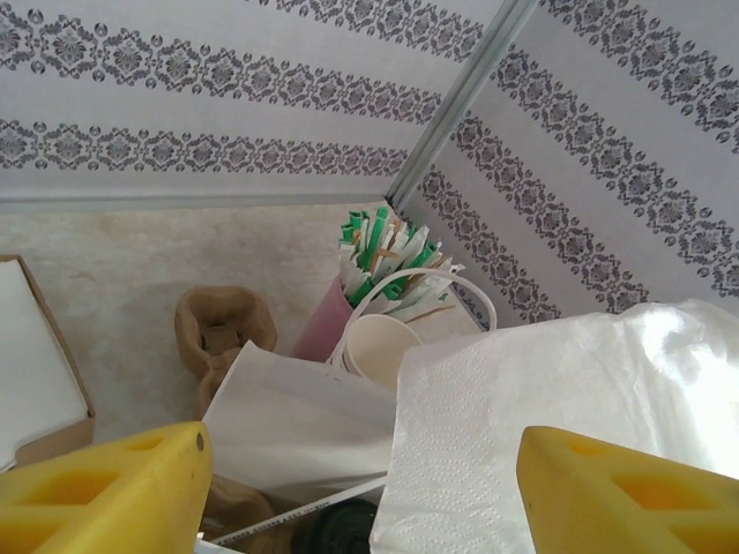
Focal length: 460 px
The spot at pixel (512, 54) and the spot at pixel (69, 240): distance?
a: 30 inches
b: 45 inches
a

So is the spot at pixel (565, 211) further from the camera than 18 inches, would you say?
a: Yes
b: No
a

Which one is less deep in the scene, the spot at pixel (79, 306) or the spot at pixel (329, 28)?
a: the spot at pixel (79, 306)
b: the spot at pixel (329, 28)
a

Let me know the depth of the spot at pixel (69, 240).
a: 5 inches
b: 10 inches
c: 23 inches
c

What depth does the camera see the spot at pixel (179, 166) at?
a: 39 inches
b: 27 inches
b

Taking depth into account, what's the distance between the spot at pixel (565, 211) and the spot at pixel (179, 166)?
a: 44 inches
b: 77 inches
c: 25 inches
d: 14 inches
c

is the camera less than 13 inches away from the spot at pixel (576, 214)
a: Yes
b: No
b

